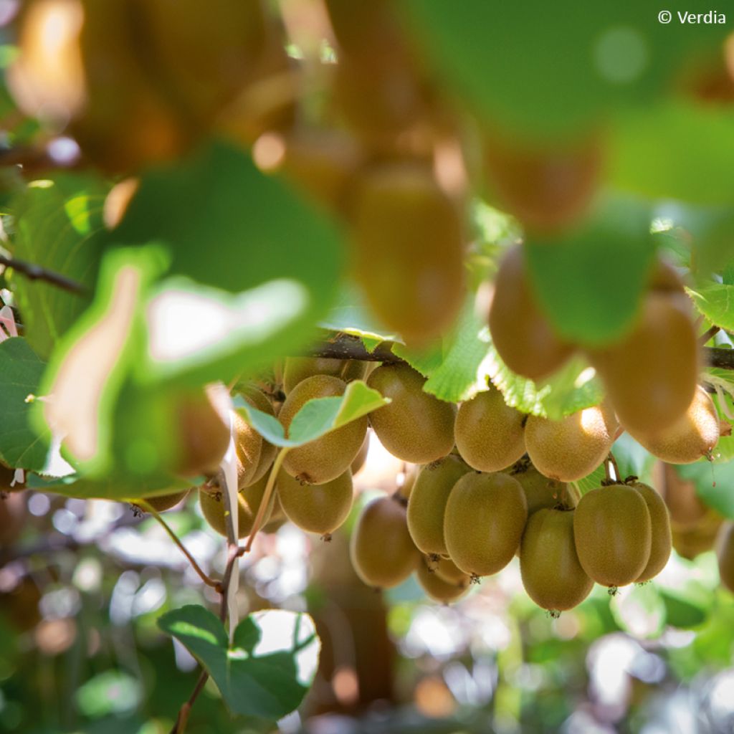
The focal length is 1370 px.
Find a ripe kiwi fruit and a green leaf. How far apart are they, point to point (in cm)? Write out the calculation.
Ripe kiwi fruit: pixel (408, 250), depth ≈ 49.4 cm
Green leaf: pixel (234, 258), depth ≈ 48.4 cm
Difference across the image ≈ 6.3 cm
Depth difference = 49.4 − 48.4 = 1.0 cm
Total distance = √(difference across the image² + depth difference²) = √(6.3² + 1.0²) = 6.4 cm
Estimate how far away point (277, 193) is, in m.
0.50
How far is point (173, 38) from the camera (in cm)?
49.7
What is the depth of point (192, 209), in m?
0.50
